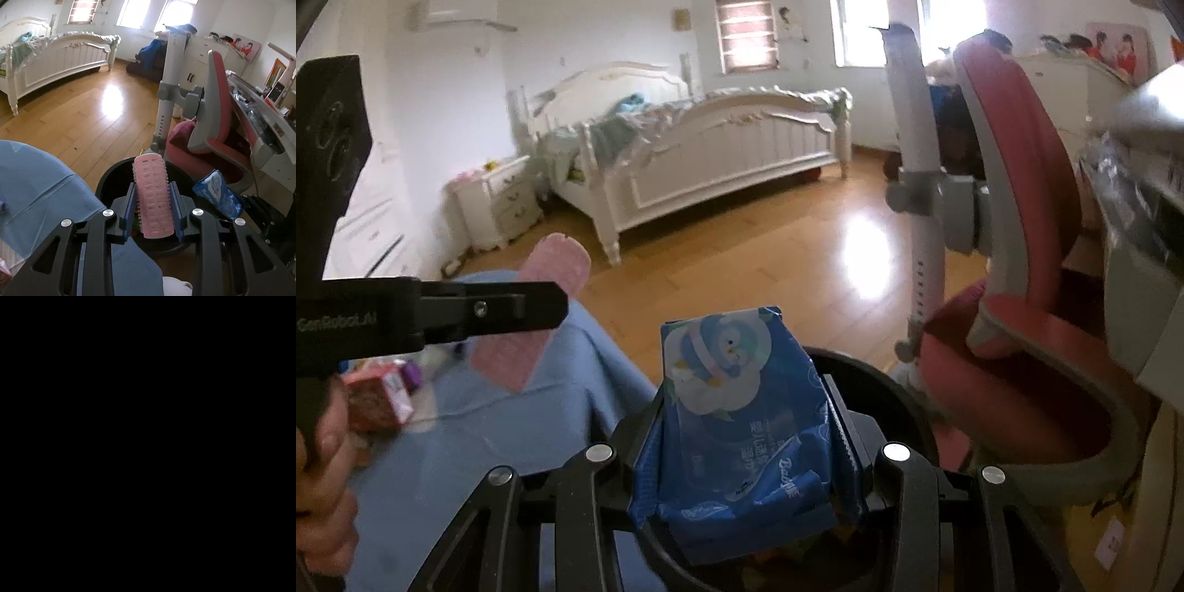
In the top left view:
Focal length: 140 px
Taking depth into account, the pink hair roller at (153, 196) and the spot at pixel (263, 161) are 11.4 inches apart.
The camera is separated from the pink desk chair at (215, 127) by 15.9 inches.
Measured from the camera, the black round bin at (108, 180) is 13.4 inches away.
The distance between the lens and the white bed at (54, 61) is 43.0 inches.
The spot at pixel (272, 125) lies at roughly 9.5 inches from the camera.
